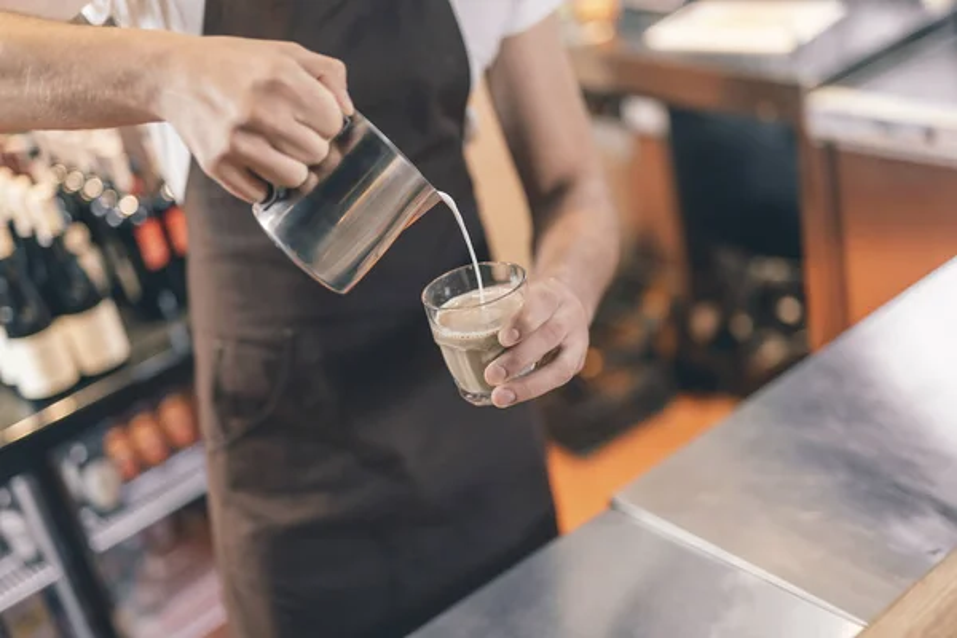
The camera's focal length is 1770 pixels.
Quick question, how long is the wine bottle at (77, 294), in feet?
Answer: It measures roughly 0.8 ft.
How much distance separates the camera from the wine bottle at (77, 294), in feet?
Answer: 7.7 ft.
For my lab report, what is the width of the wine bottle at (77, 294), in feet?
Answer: Maybe 0.2 ft.
